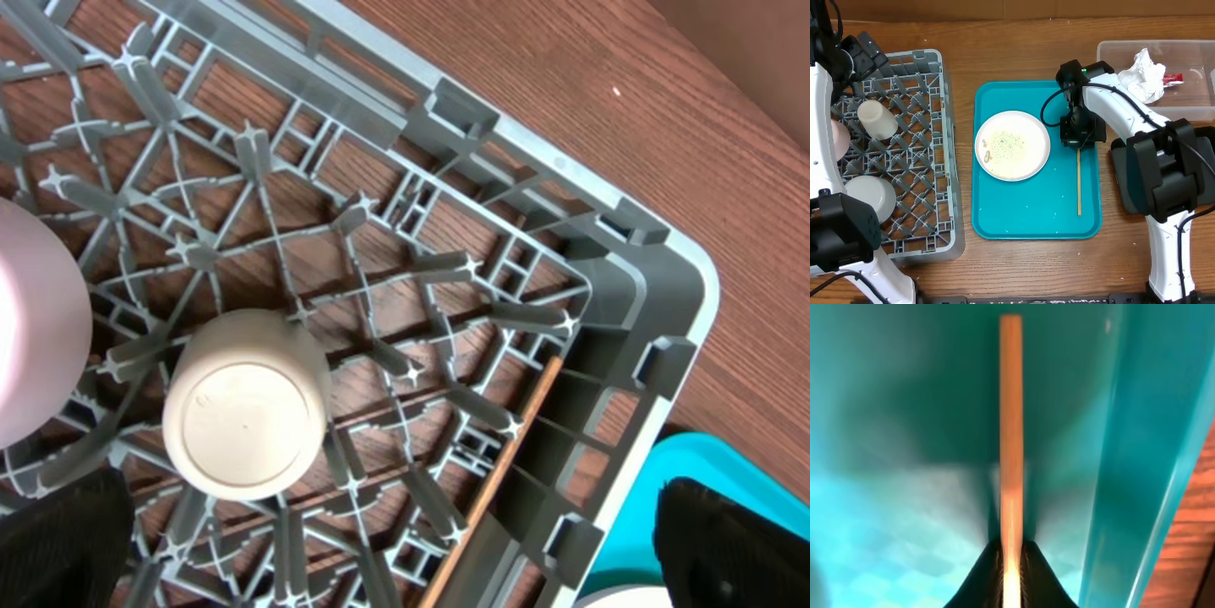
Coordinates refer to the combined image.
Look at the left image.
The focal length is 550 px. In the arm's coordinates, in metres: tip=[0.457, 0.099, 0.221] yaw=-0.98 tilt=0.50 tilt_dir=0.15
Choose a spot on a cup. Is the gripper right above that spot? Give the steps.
Cup: at (243, 406)
Spot straight below the gripper: (325, 396)
Offset right in the image ≈ -0.029 m
Offset up in the image ≈ -0.002 m
Image right, in the arm's axes = (cos(yaw), sin(yaw)) = (cos(-0.98), sin(-0.98)) = (0.557, -0.830)
Image up, in the arm's axes = (-sin(yaw), cos(yaw)) = (0.830, 0.557)
Move = offset right · image right + offset up · image up = -0.029 · (0.557, -0.830) + (-0.002) · (0.830, 0.557) = (-0.018, 0.023) m
Target = tip + move = (0.457, 0.099) + (-0.018, 0.023) = (0.439, 0.122) m
Length of the move = √((-0.018)² + 0.023²) = 0.029 m
Lined up (within 0.02 m)? 0.029 ≥ 0.02, so no
